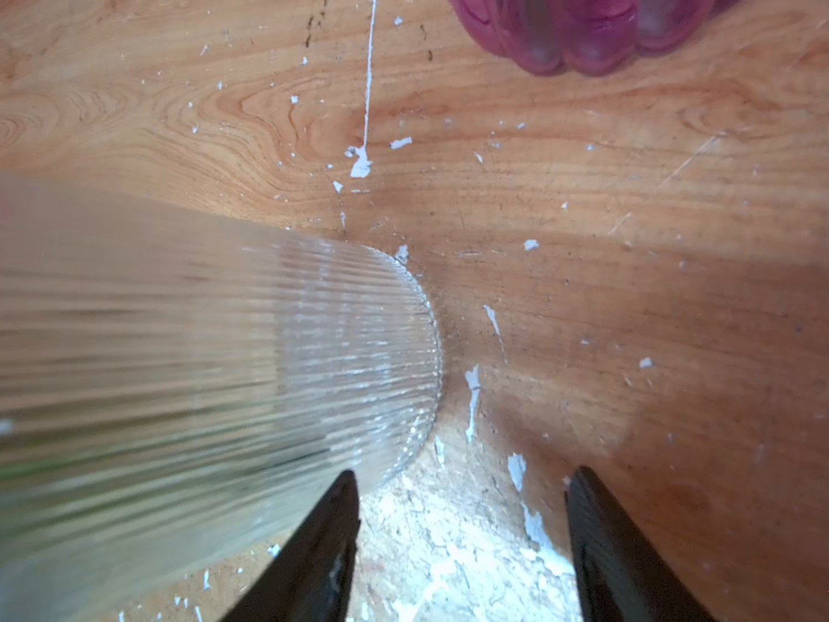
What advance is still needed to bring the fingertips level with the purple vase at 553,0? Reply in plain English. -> Along where the gripper points, the separation between its tips and the purple vase at 553,0 is 5.3cm.
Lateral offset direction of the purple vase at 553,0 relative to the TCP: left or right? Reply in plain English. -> Measured against the claw, the purple vase at 553,0 lies right.
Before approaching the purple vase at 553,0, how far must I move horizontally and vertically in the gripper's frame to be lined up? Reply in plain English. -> The in-plane displacement from the gripper axis to the purple vase at 553,0 amounts to 2.4cm to the right and 10.0cm up.
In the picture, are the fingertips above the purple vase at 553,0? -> No.
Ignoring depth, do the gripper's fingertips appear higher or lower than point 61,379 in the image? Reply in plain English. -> In the image, the gripper's fingertips appear lower than point 61,379.
